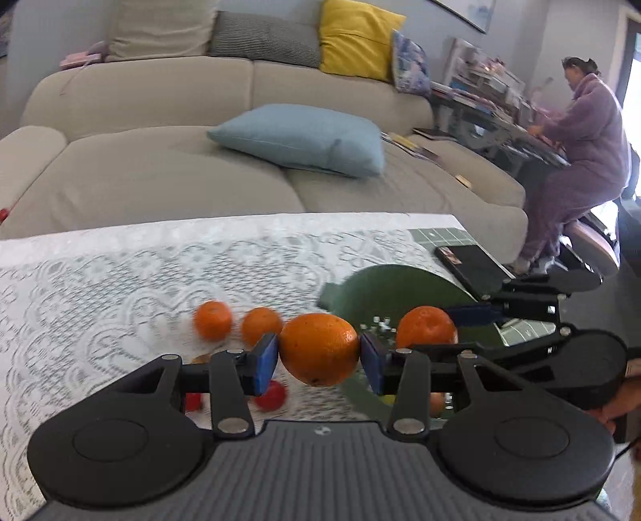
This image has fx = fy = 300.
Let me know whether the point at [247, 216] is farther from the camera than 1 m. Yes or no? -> No
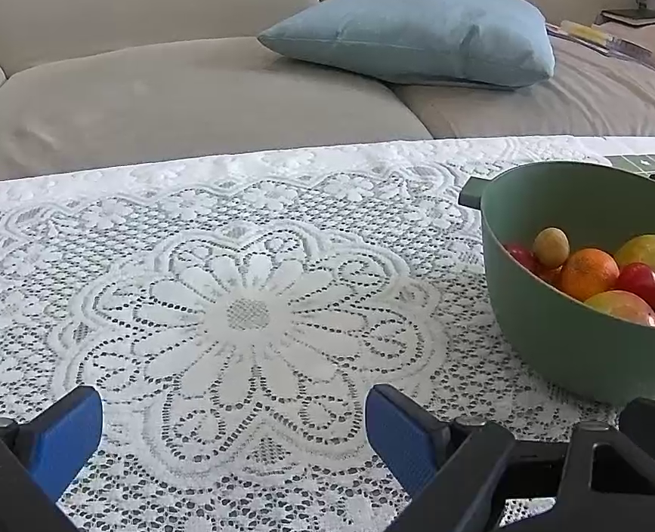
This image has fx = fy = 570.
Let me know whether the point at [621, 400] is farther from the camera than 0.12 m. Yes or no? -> Yes
